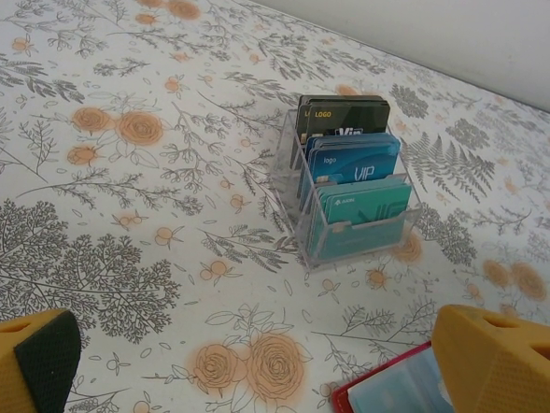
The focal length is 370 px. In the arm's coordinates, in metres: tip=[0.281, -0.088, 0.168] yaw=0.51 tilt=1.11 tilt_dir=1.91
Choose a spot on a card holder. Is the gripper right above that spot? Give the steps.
Card holder: at (335, 242)
Spot straight below the gripper: (170, 404)
Error right in the picture ≈ 0.114 m
Error up in the picture ≈ 0.113 m
Picture right, in the arm's axes = (cos(yaw), sin(yaw)) = (cos(0.51), sin(0.51)) = (0.873, 0.488)
Picture up, in the arm's axes = (-sin(yaw), cos(yaw)) = (-0.488, 0.873)
Move = error right × picture right + error up × picture up = 0.114 × (0.873, 0.488) + 0.113 × (-0.488, 0.873) = (0.044, 0.154) m
Target = tip + move = (0.281, -0.088) + (0.044, 0.154) = (0.325, 0.066) m
Distance to move = √(0.044² + 0.154²) = 0.160 m
Lined up (within 0.02 m)? 0.160 ≥ 0.02, so no
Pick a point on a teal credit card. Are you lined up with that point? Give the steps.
Teal credit card: at (358, 205)
Spot straight below the gripper: (170, 404)
Error right in the picture ≈ 0.125 m
Error up in the picture ≈ 0.136 m
Picture right, in the arm's axes = (cos(yaw), sin(yaw)) = (cos(0.51), sin(0.51)) = (0.873, 0.488)
Picture up, in the arm's axes = (-sin(yaw), cos(yaw)) = (-0.488, 0.873)
Move = error right × picture right + error up × picture up = 0.125 × (0.873, 0.488) + 0.136 × (-0.488, 0.873) = (0.043, 0.180) m
Target = tip + move = (0.281, -0.088) + (0.043, 0.180) = (0.324, 0.092) m
Distance to move = √(0.043² + 0.180²) = 0.185 m
Lined up (within 0.02 m)? 0.185 ≥ 0.02, so no
